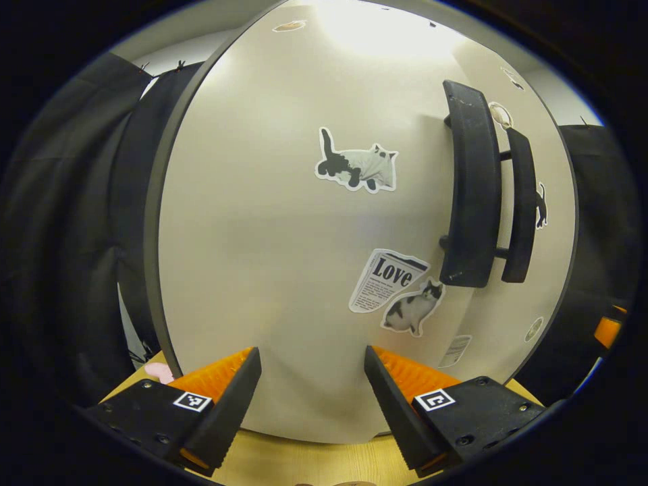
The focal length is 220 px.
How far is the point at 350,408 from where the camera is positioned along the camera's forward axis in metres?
0.150

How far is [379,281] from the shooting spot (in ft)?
0.433

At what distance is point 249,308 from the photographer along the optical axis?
13.7 centimetres

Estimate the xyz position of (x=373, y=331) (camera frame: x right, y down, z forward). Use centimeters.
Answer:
(3.6, 7.1, 13.8)

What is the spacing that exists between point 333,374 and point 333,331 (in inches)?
2.00

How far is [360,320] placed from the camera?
5.37 inches

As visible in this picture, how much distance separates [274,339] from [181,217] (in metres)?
0.122

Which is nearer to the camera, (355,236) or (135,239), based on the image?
(355,236)

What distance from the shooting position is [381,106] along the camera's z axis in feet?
0.384

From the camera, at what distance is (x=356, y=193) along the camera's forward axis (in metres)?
0.125

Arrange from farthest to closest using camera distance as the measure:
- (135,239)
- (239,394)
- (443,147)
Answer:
(135,239)
(443,147)
(239,394)

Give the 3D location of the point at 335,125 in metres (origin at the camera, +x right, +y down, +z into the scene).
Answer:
(0.009, -0.086, 0.120)

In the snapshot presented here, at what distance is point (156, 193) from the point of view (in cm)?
12.9

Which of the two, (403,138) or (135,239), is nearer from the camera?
(403,138)

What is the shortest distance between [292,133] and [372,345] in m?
0.175

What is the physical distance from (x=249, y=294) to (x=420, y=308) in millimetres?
119

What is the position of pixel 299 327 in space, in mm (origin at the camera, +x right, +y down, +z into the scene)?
(-17, 67, 138)

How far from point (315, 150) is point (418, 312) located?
14.0 centimetres

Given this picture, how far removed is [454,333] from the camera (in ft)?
0.450

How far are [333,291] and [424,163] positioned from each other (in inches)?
4.39

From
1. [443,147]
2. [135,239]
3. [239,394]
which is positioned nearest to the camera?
[239,394]

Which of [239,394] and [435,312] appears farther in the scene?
[435,312]

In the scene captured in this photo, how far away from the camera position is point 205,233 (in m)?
0.131
